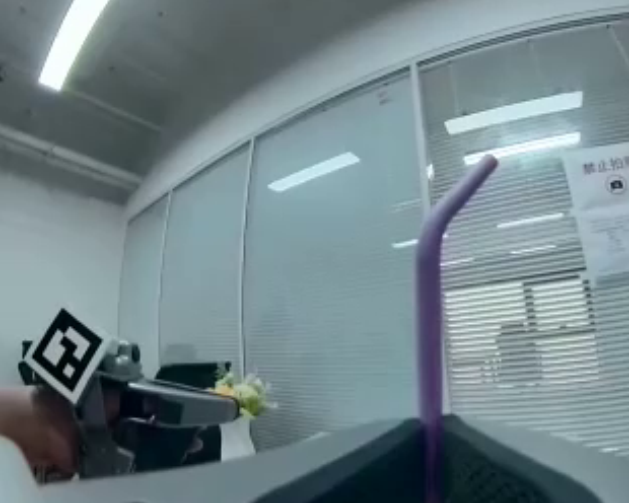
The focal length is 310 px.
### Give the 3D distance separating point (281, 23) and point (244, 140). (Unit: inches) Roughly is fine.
about 43 inches

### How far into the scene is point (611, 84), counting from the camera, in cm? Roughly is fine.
about 72 centimetres

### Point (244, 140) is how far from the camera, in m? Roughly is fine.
about 2.09 metres

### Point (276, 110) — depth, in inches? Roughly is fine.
about 78 inches

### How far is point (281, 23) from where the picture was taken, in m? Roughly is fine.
about 2.27 metres

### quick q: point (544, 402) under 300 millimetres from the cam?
no

